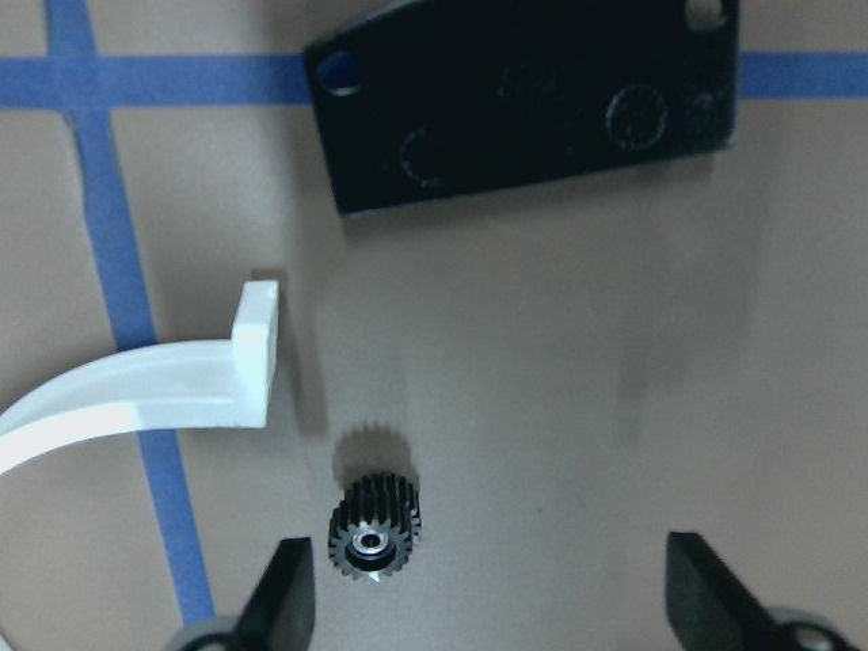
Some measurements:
[request] What width must the gripper clear to close on the bearing gear, in cm?
[reply] 2.5 cm
[request] Say the depth of the bearing gear. (in cm)
[reply] 16.6 cm
